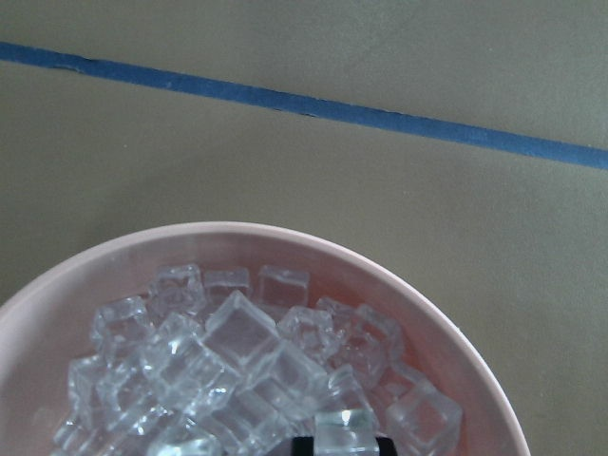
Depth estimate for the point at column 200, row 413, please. 0.164 metres
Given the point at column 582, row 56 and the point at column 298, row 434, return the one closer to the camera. The point at column 298, row 434
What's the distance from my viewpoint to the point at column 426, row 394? 0.178 metres
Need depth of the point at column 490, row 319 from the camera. 0.234 metres
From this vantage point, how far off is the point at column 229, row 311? 0.172 metres
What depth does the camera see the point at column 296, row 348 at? 0.167 metres
